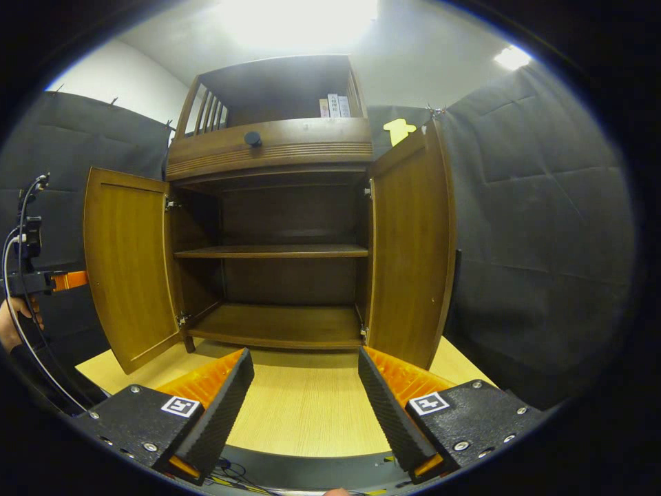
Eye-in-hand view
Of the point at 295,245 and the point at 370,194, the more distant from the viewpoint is the point at 295,245.
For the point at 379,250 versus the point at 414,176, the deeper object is the point at 379,250.
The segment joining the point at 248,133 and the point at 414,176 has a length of three hundred seventy-nine millimetres.
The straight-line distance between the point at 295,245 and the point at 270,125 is three hundred eighty-two millimetres.
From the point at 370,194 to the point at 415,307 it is three hundred millimetres.
